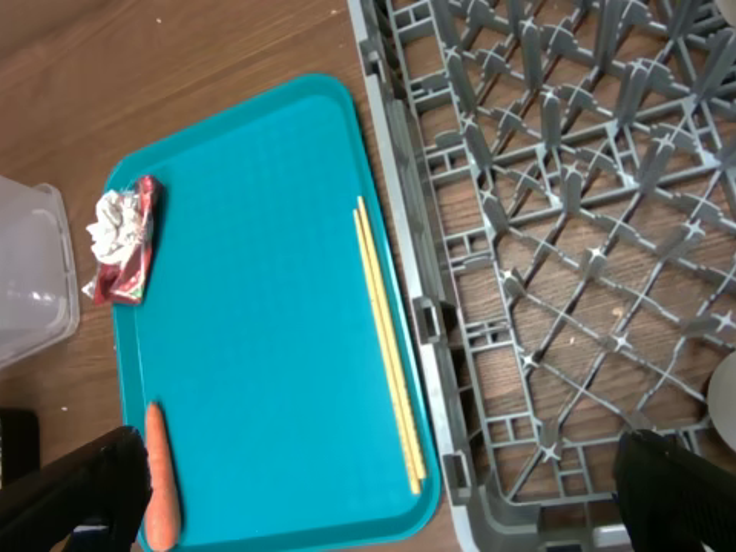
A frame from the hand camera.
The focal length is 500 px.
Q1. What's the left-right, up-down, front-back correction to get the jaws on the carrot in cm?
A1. Left: 19.8 centimetres / down: 31.3 centimetres / forward: 23.8 centimetres

